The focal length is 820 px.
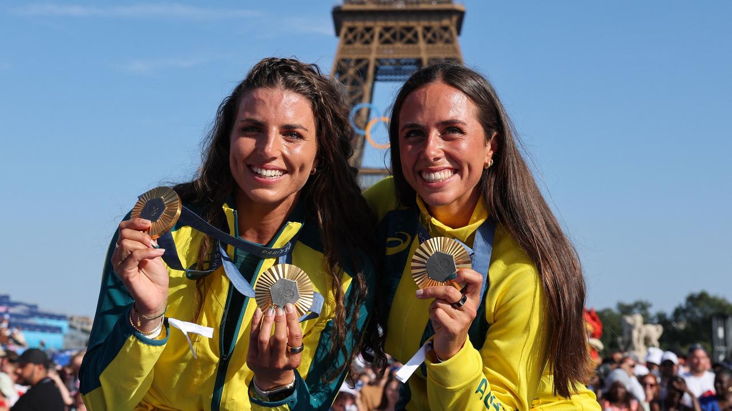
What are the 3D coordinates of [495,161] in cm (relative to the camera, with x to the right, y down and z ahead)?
(58, -19, 365)

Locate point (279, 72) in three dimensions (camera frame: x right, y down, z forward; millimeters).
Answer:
(-391, -600, 3699)

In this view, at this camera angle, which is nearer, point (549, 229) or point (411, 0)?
point (549, 229)

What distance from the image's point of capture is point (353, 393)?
441 inches

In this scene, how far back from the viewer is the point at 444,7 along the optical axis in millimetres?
41625

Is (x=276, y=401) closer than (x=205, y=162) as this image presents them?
Yes

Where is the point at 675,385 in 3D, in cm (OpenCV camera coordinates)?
(340, 198, 902)

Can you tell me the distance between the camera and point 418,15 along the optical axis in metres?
42.4

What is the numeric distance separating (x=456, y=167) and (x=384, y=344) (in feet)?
3.25

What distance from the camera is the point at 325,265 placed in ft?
12.0

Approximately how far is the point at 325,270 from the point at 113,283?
2.97ft

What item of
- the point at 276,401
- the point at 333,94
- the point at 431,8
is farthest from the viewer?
the point at 431,8

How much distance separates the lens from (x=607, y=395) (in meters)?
9.36

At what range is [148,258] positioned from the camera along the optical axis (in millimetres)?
3021

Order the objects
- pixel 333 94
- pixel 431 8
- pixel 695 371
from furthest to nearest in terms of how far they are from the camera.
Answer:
pixel 431 8 → pixel 695 371 → pixel 333 94

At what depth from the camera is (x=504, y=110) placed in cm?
365

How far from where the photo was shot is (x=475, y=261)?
133 inches

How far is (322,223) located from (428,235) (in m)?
0.53

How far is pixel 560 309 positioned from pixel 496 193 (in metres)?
0.57

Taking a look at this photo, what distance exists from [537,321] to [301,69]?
1.55 m

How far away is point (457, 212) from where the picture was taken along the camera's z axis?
3.59m

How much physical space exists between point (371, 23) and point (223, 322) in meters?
40.2

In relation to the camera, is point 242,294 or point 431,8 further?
point 431,8
